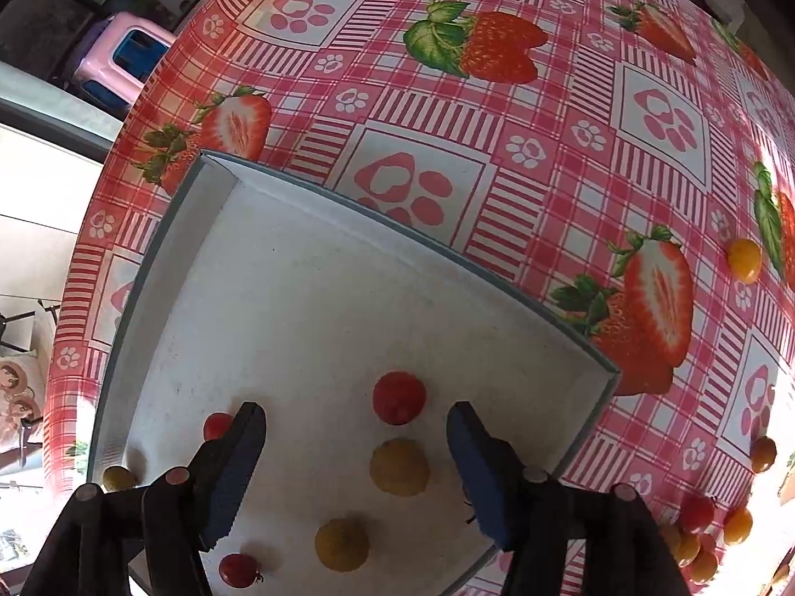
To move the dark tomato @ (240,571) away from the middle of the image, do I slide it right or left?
Left
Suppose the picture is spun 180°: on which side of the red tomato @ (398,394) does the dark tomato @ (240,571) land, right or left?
Right
